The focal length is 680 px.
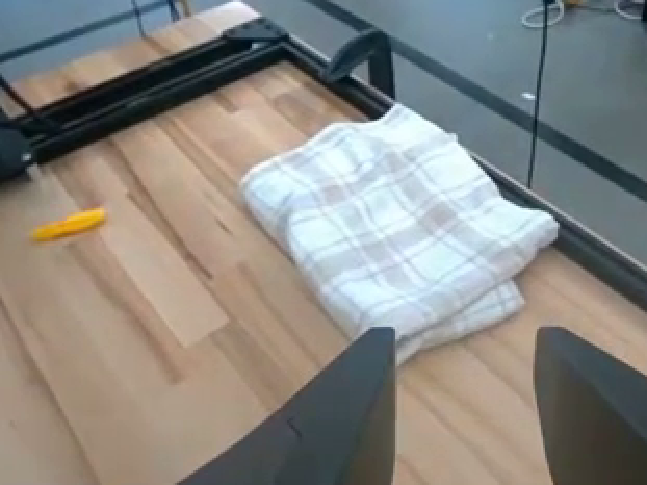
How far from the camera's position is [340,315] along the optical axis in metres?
0.508

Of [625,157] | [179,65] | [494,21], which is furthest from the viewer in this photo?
[494,21]

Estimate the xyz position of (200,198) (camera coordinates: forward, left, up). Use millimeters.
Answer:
(667, 115, 42)

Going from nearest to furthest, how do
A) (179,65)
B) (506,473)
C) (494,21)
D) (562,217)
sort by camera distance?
1. (506,473)
2. (562,217)
3. (179,65)
4. (494,21)

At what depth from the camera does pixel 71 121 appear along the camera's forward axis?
2.511 ft

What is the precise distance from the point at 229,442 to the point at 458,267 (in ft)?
0.704

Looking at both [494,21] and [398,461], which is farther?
[494,21]

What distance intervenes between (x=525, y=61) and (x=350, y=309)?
208.1 centimetres

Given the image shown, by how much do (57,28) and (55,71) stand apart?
2206 mm

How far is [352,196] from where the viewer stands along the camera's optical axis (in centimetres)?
59.8

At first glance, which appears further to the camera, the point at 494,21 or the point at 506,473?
the point at 494,21

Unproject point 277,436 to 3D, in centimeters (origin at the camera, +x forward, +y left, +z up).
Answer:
(6.9, 0.4, -1.9)

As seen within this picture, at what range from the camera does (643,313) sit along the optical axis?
0.510 m

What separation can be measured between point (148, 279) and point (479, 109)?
5.774 ft

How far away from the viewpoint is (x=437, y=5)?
2684 millimetres

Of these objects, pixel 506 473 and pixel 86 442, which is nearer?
pixel 506 473

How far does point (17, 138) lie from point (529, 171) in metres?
1.505

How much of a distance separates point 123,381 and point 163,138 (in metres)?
0.308

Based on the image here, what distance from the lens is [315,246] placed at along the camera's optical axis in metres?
0.548

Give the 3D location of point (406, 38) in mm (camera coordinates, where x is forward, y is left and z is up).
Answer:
(2523, -319, 773)

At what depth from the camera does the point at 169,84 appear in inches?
31.21

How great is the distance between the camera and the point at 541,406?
0.098m

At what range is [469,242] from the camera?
54.8cm
